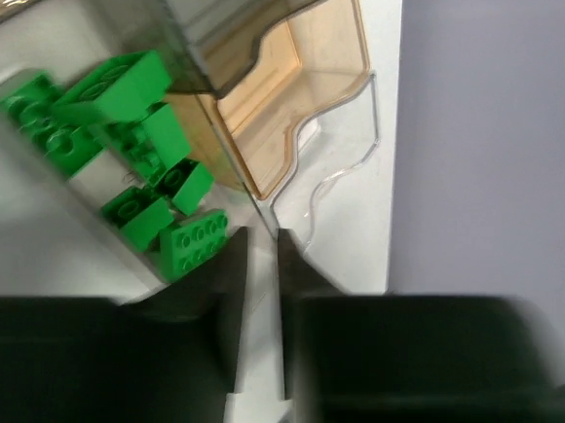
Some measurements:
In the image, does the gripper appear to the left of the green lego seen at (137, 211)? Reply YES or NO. NO
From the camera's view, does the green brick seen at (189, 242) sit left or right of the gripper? left
